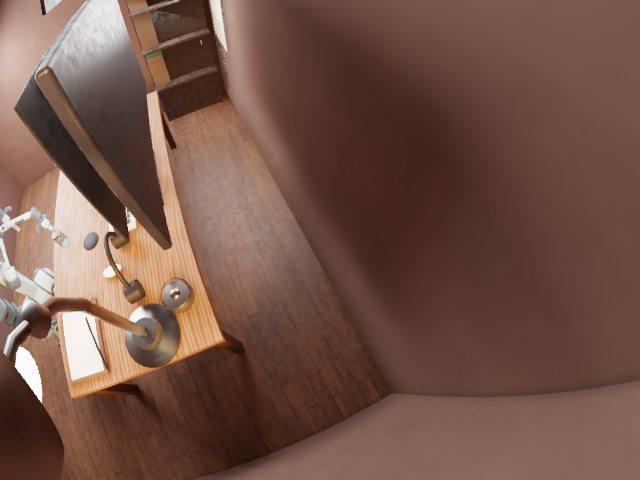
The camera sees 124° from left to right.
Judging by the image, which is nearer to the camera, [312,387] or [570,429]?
[570,429]

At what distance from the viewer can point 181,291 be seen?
4.669 ft

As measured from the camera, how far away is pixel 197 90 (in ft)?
10.077

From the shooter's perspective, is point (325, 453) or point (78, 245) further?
point (78, 245)

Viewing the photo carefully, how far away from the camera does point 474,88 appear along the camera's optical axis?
1.555 ft

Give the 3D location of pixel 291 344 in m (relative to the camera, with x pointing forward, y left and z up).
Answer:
(2.106, 0.212, -0.778)

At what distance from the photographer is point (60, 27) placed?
1626 mm

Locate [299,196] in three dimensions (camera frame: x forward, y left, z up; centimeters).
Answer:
(213.1, 14.9, 31.6)

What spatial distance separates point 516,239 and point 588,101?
1.084ft

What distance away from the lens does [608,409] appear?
0.292m

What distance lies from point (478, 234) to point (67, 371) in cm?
214.3

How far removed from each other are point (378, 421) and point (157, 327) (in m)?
1.255

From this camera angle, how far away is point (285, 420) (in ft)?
6.031

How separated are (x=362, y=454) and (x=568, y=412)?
32.30 inches

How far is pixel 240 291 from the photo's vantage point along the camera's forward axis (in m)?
2.279

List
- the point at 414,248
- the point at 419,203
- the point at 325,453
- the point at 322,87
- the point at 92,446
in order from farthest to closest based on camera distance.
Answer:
the point at 92,446 > the point at 325,453 > the point at 322,87 > the point at 414,248 > the point at 419,203

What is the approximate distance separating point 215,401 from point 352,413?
100.8 cm

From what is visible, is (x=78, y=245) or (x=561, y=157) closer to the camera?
(x=561, y=157)

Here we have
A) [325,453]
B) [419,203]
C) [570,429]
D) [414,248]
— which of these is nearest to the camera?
[570,429]

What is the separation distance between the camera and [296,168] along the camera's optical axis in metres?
1.900

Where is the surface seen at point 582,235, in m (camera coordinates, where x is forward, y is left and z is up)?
(0.373, -0.458, 0.008)

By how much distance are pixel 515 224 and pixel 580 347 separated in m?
0.311

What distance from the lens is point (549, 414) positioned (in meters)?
0.446
